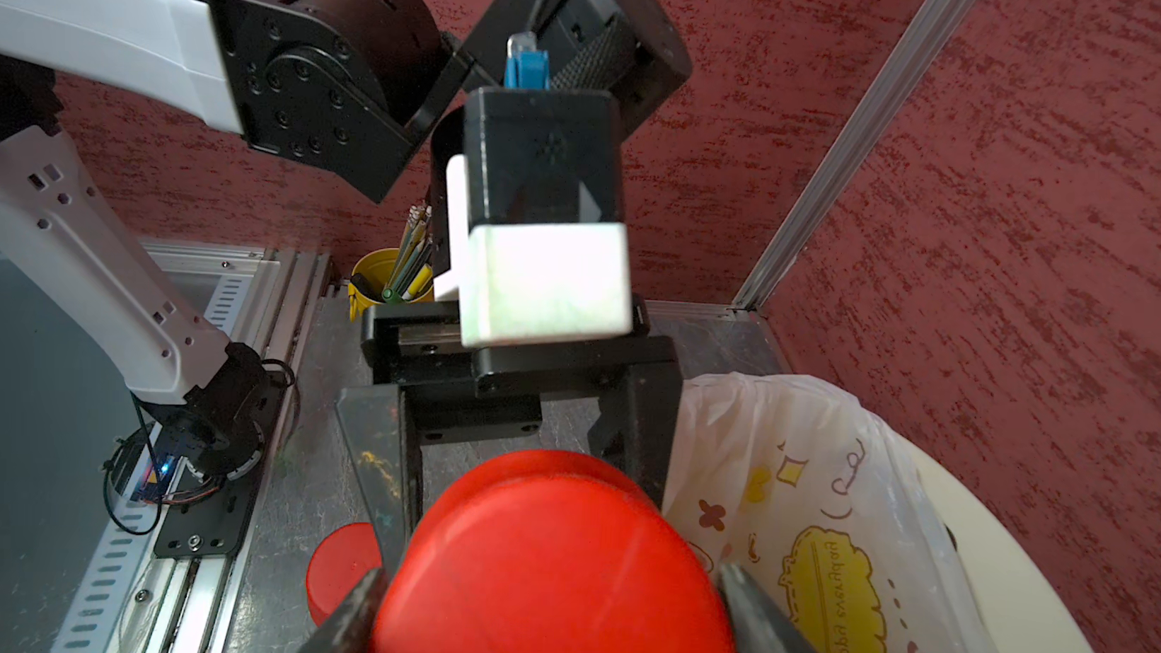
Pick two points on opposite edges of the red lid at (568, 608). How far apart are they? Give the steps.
Real size ≈ 5.6 cm
Edges: (381, 608), (723, 608)
Apparent size = 723 - 381 = 342 px
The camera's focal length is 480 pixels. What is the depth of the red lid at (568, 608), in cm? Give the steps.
Distance from the camera = focal length * real size / apparent size = 480 * 5.6 / 342 = 7.9 cm
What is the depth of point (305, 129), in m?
0.192
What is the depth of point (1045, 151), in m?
0.460
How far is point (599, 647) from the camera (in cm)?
7.4
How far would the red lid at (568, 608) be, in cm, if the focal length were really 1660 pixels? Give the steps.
Distance from the camera = focal length * real size / apparent size = 1660 * 5.6 / 342 = 27.2 cm
